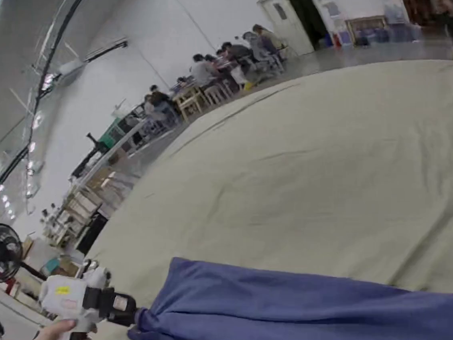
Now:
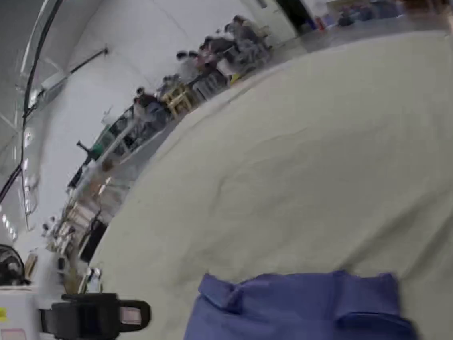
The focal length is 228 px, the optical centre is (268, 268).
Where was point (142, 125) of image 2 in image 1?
[151, 122]
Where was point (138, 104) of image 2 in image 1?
[149, 102]
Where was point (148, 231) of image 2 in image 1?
[148, 229]
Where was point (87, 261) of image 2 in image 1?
[84, 252]
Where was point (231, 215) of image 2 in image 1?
[228, 223]
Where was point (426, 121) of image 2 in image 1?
[418, 149]
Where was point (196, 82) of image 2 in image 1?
[208, 87]
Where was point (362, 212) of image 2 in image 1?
[345, 231]
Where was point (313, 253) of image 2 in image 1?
[297, 265]
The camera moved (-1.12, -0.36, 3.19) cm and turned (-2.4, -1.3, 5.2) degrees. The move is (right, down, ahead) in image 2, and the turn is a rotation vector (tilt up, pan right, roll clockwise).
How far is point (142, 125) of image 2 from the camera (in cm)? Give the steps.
In image 1: (151, 122)
Lens distortion: too large to triangulate
Estimated depth ≈ 488.0 cm
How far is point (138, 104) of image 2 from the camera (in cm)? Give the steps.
In image 1: (149, 102)
Lens distortion: too large to triangulate
Estimated depth ≈ 414.7 cm
